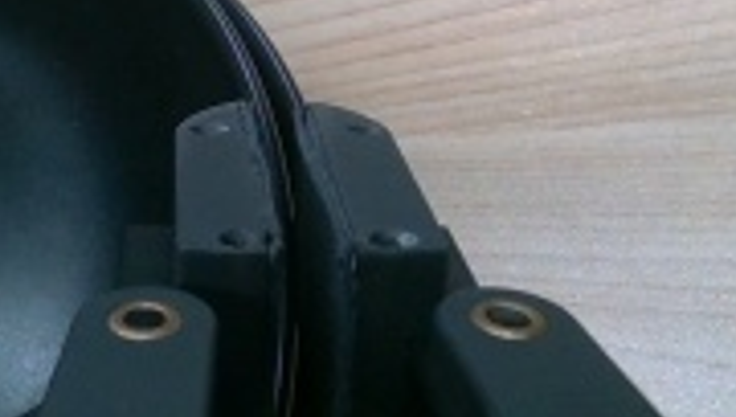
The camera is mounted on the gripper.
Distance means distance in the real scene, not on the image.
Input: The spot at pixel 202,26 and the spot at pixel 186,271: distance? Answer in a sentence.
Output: The spot at pixel 202,26 and the spot at pixel 186,271 sit about 7.1 cm from each other.
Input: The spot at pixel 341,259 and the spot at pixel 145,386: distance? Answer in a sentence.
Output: The spot at pixel 341,259 and the spot at pixel 145,386 sit about 2.4 cm from each other.
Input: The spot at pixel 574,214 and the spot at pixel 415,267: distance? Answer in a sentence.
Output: The spot at pixel 574,214 and the spot at pixel 415,267 sit about 8.4 cm from each other.
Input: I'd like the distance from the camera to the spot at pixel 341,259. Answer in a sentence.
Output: The spot at pixel 341,259 is at a depth of 8.1 cm.
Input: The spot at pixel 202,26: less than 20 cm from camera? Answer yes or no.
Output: Yes
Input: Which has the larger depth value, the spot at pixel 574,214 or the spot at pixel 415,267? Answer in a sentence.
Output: Between the spot at pixel 574,214 and the spot at pixel 415,267, the object deeper in the scene is the spot at pixel 574,214.
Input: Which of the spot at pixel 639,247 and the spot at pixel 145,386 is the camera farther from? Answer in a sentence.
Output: Comparing the spot at pixel 639,247 with the spot at pixel 145,386, the object at greater depth is the spot at pixel 639,247.
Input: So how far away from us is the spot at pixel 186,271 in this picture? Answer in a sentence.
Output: In this image, the depth of the spot at pixel 186,271 is roughly 7.8 cm.
